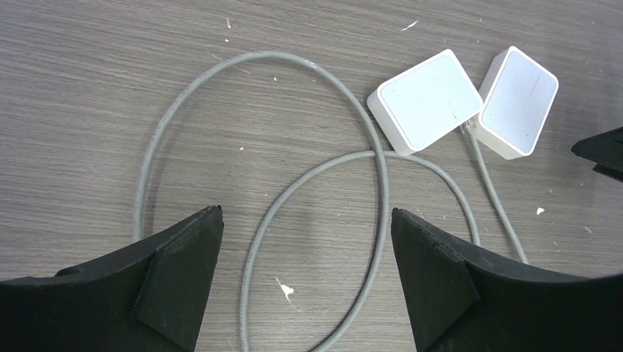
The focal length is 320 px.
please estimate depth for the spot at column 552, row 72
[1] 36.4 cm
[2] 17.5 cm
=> 1
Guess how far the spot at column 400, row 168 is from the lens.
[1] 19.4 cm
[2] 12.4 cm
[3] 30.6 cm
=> 3
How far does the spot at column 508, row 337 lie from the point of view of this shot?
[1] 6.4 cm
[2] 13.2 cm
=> 1
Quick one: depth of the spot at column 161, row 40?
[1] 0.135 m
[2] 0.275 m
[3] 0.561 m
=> 2
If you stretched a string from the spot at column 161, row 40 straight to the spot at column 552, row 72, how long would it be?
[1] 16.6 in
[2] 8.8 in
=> 1
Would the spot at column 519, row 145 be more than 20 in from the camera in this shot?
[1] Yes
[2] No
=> 2
